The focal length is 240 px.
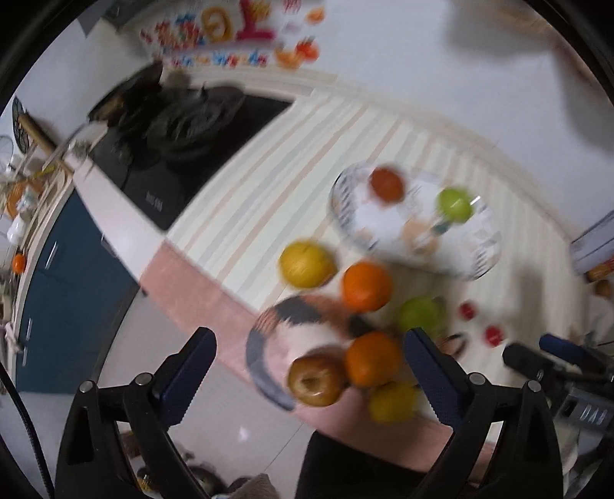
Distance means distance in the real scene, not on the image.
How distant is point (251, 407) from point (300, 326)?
2.998 ft

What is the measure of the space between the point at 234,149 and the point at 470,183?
1.502ft

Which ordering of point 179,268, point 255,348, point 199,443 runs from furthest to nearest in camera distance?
point 199,443
point 179,268
point 255,348

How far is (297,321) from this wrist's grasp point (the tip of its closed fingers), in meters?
0.171

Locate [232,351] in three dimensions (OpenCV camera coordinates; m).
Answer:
(-0.101, 0.120, 0.286)

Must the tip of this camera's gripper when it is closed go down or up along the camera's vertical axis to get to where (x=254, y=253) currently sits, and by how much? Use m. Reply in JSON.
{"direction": "up", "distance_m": 0.046}

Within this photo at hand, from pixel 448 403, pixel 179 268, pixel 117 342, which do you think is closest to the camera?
pixel 448 403

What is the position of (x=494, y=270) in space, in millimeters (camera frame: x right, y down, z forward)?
(299, 15, 295)

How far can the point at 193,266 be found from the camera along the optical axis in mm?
332

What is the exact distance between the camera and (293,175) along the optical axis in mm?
374

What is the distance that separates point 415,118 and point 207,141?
1.431 ft

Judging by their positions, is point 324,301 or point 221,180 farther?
point 221,180

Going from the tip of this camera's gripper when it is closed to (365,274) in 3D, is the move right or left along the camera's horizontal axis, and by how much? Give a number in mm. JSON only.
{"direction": "right", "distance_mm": 65}

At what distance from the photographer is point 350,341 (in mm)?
282

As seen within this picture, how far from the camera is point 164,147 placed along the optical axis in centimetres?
38.3

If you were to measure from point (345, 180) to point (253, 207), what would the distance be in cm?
14.7

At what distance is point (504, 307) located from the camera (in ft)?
0.896

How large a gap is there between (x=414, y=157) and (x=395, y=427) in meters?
0.438

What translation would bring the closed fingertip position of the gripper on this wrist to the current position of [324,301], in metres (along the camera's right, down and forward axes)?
(0.020, 0.017, 0.171)

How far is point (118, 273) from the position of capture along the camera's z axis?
94.0 cm

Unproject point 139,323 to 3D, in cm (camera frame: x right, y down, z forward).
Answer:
(-99.1, 36.6, 108.6)

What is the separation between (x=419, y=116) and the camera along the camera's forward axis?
1.239ft

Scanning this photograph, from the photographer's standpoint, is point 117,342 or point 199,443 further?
point 117,342

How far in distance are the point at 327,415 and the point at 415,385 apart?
0.120 metres

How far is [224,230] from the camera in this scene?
34.8cm

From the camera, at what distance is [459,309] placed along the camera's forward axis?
280 millimetres

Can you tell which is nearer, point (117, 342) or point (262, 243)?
point (262, 243)
